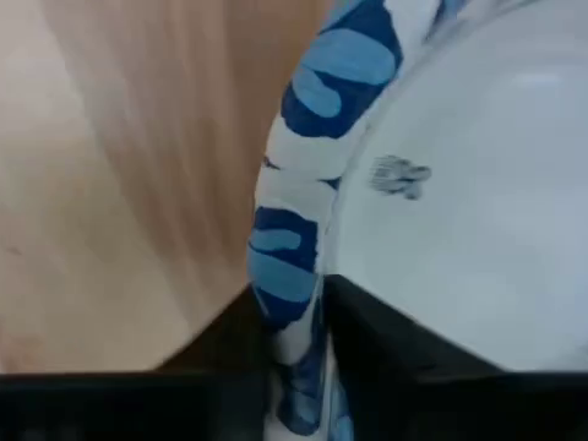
Between the surface at (241, 195) and the surface at (374, 327), which is nearer the lens? Answer: The surface at (374, 327) is closer to the camera.
How far back from the lens is the surface at (112, 363) in cm? No need to be exact. Answer: Maybe 16 cm.
Which of the surface at (49, 366) and the surface at (384, 145) is at the greater distance from the camera? Answer: The surface at (49, 366) is further.
Measure the surface at (384, 145) to the surface at (228, 126), straight line. In cm, please. No need to be exact. Answer: I'd say 5 cm.
Quick one: depth of the surface at (136, 114) in cm? No need to be exact. Answer: The depth is 13 cm.
Estimate the camera's range to the surface at (228, 126). In cm, please. No need to be exact. Answer: It's 14 cm away.
